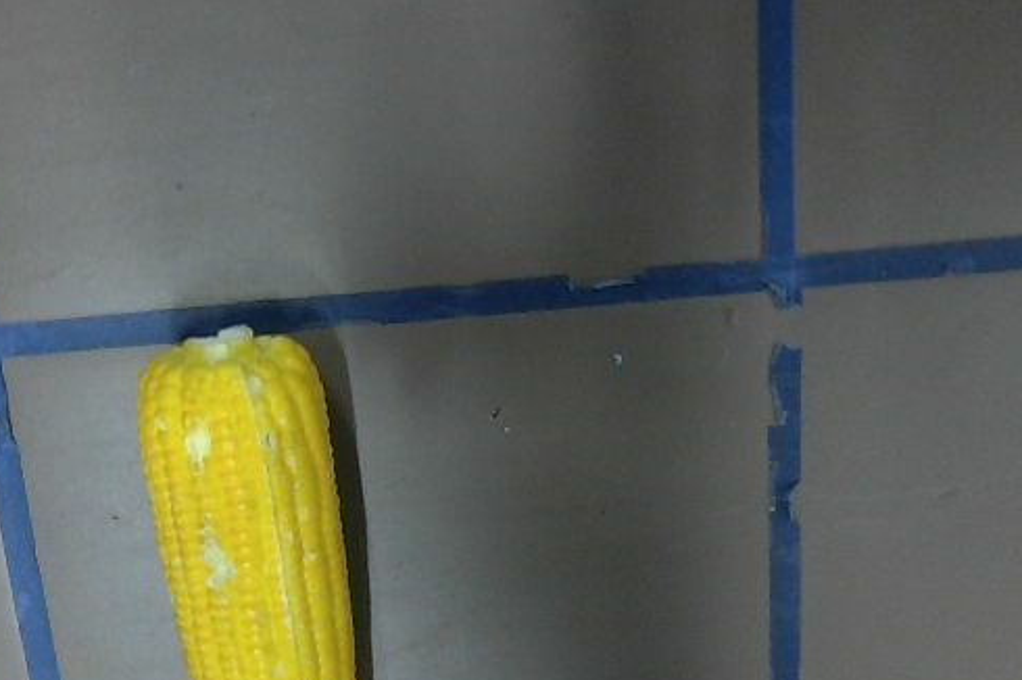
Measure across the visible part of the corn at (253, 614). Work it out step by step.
Actual size ~ 4.1 cm
Edges: (178, 624), (346, 602)
Apparent size = sqrt((346 - 178)**2 + (624 - 602)**2) = 169 px
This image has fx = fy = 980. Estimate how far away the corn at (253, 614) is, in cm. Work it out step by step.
Distance from the camera = focal length * actual size / apparent size = 980 * 4.1 / 169 = 23.8 cm
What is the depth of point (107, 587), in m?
0.272
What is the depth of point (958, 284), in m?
0.251
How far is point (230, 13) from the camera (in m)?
0.231
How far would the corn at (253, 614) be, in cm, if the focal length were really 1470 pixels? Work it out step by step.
Distance from the camera = focal length * actual size / apparent size = 1470 * 4.1 / 169 = 35.7 cm
